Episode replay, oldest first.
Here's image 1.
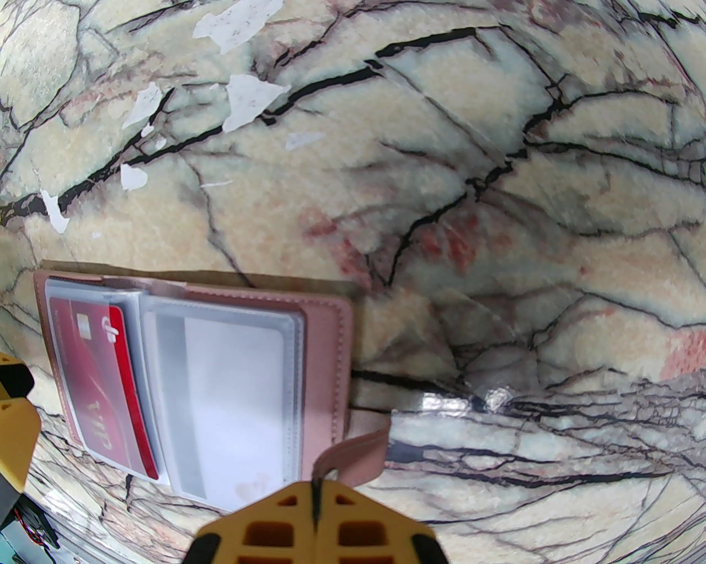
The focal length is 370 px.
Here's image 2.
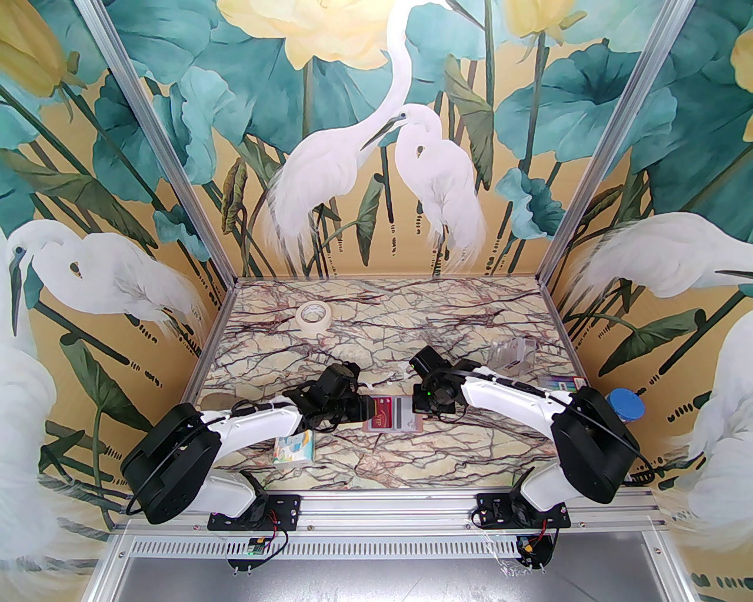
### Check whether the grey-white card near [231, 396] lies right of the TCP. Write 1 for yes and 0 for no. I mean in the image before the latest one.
0

